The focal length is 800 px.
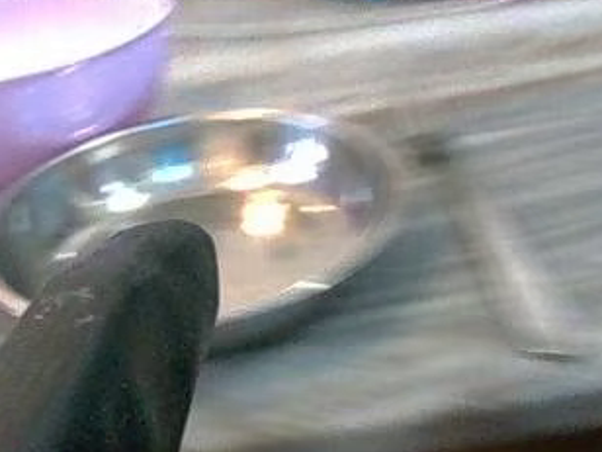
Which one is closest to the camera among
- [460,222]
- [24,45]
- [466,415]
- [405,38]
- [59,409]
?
[59,409]

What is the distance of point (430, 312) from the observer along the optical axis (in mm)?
254

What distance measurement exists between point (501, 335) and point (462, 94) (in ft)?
0.62

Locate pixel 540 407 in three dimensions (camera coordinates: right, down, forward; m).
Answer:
(0.069, 0.052, 0.223)

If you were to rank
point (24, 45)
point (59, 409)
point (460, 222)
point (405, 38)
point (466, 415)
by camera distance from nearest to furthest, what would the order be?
point (59, 409) < point (466, 415) < point (460, 222) < point (24, 45) < point (405, 38)

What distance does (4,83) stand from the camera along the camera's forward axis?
29.0 centimetres

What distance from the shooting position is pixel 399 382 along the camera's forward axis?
0.23 m

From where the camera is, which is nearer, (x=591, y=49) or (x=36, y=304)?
(x=36, y=304)

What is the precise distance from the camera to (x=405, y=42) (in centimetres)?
47.7

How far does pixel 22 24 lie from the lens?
1.316 feet

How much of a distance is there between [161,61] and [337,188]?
0.329 feet

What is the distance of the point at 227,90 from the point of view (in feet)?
1.42

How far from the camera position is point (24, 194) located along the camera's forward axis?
293 millimetres

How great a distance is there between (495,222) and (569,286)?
0.05m

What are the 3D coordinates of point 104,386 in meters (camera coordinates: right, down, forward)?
(-0.016, 0.013, 0.069)

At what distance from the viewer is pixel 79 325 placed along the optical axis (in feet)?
0.23

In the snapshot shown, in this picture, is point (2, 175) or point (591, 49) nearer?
point (2, 175)

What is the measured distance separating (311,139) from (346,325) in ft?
0.28

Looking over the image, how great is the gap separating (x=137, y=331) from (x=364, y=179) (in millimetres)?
214

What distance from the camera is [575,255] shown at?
27.0 centimetres

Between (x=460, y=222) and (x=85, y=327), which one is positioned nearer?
(x=85, y=327)

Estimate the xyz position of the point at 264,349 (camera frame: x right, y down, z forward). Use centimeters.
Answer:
(-1.1, 3.8, 24.7)

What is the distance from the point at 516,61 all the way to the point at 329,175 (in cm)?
18.8
